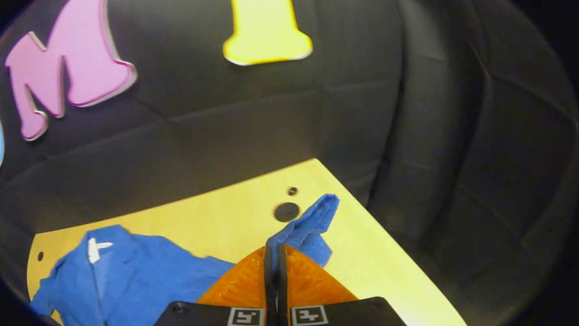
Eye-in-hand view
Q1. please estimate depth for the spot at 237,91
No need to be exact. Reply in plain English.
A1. 38 cm or so.

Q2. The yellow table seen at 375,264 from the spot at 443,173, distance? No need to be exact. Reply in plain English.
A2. My estimate is 49 cm.

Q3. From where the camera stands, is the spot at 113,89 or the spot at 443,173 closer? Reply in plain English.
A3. The spot at 113,89 is nearer the lens.

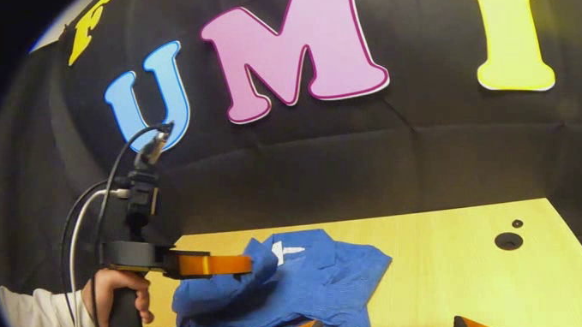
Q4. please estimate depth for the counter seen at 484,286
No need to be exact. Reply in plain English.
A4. 31 cm or so.

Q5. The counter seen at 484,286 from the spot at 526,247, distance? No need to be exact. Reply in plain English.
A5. My estimate is 14 cm.

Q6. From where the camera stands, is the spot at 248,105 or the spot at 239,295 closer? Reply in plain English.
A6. The spot at 239,295 is nearer the lens.

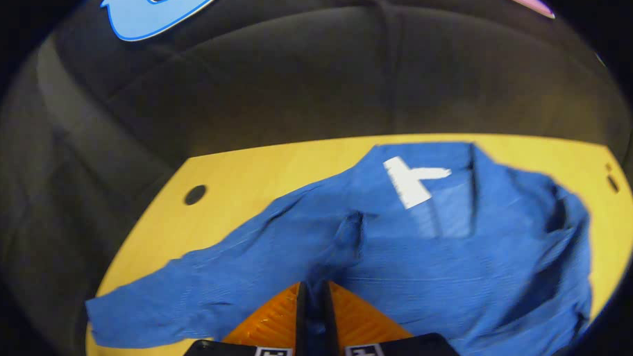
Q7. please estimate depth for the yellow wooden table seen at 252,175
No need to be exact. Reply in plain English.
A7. 40 cm or so.

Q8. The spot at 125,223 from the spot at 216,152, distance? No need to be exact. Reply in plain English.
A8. My estimate is 54 cm.

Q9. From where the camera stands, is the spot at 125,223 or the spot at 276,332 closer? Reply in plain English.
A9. The spot at 276,332 is nearer the lens.

